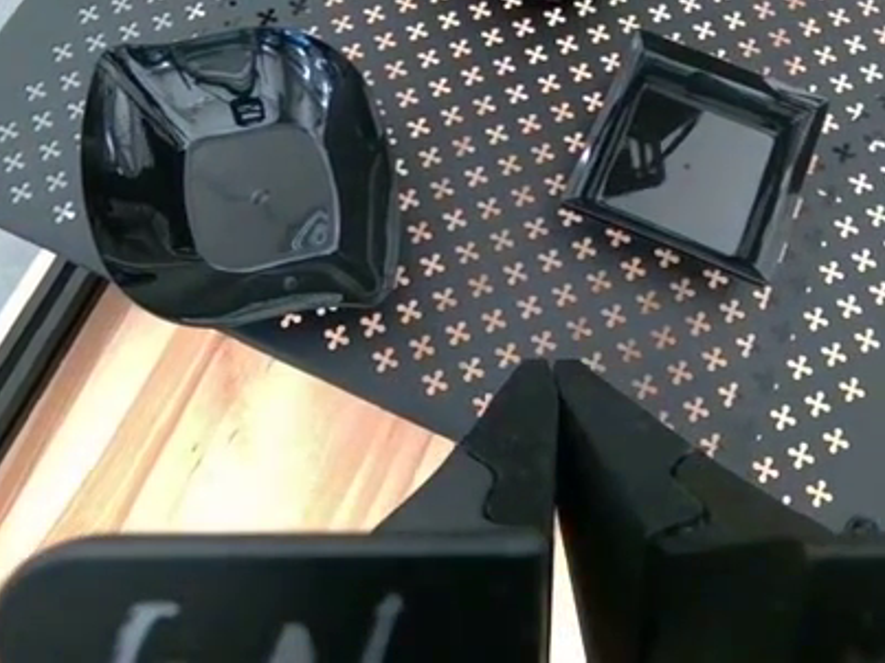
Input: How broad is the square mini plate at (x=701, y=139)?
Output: 6.4 cm
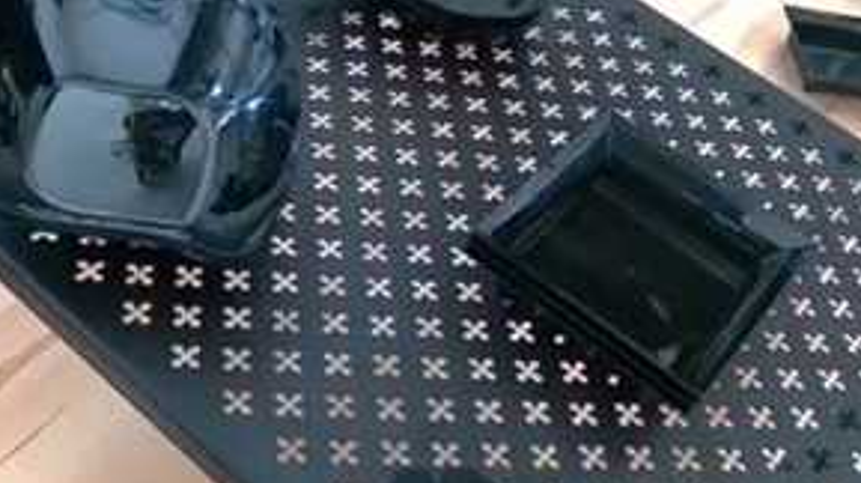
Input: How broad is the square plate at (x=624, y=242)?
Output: 6.1 cm
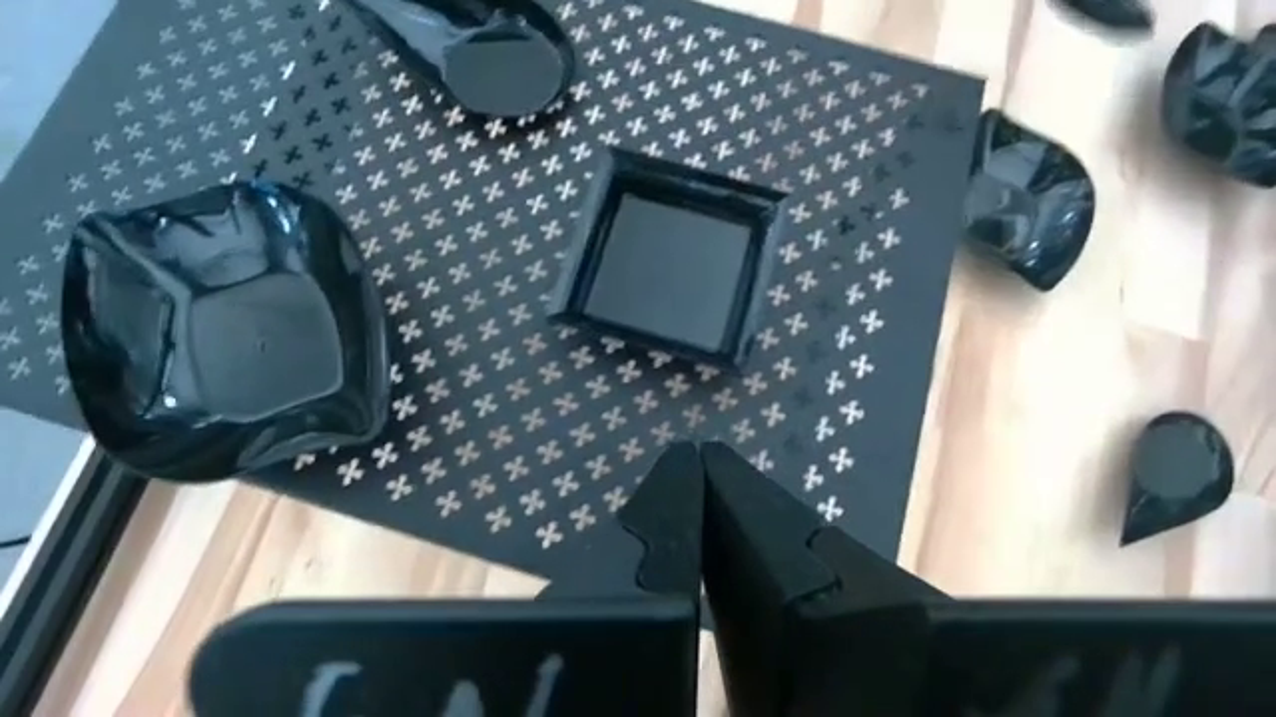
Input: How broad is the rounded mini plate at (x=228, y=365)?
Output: 8.6 cm
